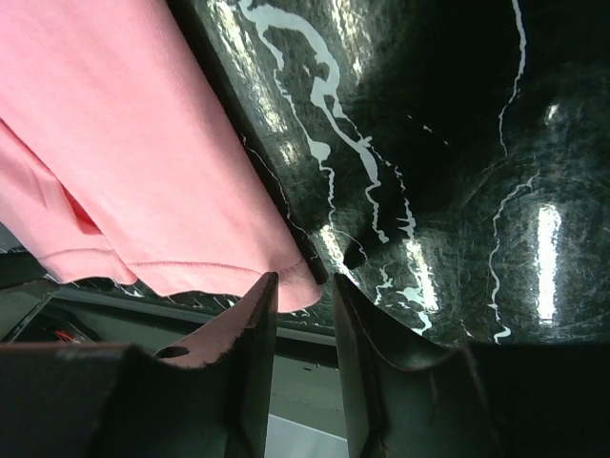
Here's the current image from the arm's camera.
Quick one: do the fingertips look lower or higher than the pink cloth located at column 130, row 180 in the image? lower
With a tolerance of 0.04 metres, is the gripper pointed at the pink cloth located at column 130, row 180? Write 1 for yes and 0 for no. 0
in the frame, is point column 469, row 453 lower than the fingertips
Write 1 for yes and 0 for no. 1
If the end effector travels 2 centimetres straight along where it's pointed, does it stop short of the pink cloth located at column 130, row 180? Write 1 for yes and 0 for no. 1
